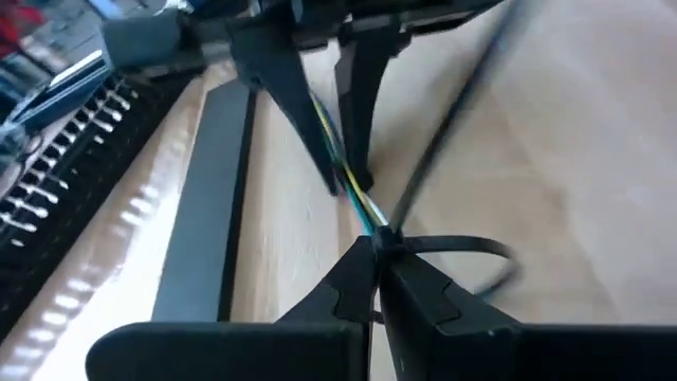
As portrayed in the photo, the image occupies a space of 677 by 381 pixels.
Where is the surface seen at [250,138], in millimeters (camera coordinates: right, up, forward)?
(-68, 42, 259)

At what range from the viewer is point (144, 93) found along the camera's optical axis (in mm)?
327

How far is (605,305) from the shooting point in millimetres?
116

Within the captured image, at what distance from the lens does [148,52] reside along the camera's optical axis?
145 mm

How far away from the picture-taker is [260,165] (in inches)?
9.25

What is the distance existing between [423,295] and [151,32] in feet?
0.499

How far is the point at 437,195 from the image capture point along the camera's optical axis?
16.5cm

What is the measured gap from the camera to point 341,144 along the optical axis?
210 millimetres

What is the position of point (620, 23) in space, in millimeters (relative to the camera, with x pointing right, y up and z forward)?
(140, 85, 170)

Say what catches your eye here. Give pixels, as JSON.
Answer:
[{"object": "black zip tie", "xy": [455, 249]}]

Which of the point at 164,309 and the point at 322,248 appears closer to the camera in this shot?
the point at 322,248

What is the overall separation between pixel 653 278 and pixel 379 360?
10.0 cm

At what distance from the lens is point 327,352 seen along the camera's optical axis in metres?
0.035

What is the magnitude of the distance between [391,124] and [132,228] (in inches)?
8.40

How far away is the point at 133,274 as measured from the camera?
0.235 m

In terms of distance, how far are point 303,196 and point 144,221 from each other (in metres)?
0.143

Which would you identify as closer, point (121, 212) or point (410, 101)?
point (410, 101)

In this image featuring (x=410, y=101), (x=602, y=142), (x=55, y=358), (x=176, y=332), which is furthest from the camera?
(x=55, y=358)
